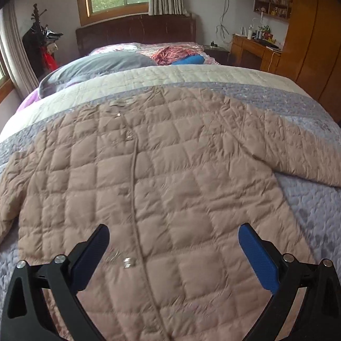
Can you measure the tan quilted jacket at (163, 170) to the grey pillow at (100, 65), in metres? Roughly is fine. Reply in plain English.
The tan quilted jacket at (163, 170) and the grey pillow at (100, 65) are 0.79m apart.
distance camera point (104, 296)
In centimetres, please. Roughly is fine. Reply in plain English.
Point (104, 296) appears at a camera distance of 14cm.
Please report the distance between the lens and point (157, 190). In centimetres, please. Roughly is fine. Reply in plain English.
The distance from the camera to point (157, 190) is 22cm.
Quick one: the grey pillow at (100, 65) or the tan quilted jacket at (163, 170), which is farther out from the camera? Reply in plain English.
Between the tan quilted jacket at (163, 170) and the grey pillow at (100, 65), the one lying at greater depth is the grey pillow.
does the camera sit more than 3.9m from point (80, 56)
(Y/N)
N
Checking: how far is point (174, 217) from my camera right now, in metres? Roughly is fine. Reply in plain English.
Seen from the camera, point (174, 217) lies at a depth of 0.20m.
